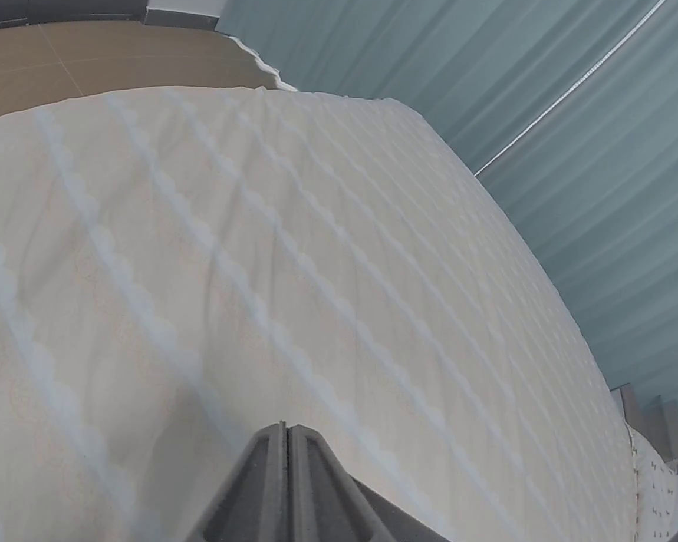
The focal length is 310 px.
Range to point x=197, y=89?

0.328 meters.

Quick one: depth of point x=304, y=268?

0.284 meters.

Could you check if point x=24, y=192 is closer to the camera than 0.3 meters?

Yep.

